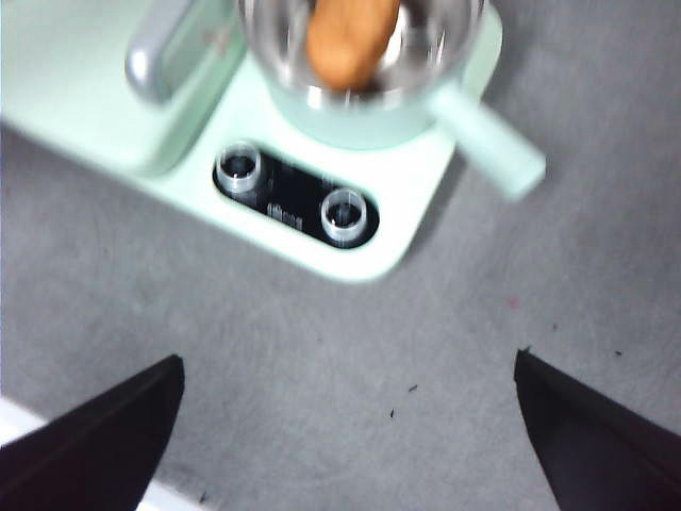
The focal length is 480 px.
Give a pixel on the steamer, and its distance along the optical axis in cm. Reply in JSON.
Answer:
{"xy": [367, 106], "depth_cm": 29.0}

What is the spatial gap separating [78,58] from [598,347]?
45.8cm

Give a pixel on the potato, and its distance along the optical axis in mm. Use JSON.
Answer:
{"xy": [350, 40], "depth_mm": 296}

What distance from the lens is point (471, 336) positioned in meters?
0.39

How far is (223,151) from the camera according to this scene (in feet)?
1.15

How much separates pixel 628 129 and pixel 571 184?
72mm

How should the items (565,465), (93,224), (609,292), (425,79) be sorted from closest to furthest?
(565,465), (425,79), (609,292), (93,224)

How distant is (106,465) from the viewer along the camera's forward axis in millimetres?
90

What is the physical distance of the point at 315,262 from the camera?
35.7 centimetres

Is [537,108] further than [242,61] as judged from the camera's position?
Yes

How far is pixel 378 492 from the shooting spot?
37.2 centimetres

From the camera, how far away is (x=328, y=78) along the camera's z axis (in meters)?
0.30

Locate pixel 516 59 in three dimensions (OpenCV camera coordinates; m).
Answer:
(0.152, -0.177, 0.437)

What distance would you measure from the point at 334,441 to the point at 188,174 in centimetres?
23.8

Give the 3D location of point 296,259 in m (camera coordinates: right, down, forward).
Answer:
(-0.040, 0.004, 0.361)

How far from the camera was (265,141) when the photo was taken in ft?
1.23

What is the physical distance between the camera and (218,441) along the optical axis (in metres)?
0.39

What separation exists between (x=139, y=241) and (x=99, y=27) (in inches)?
6.69

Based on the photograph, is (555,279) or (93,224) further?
(93,224)
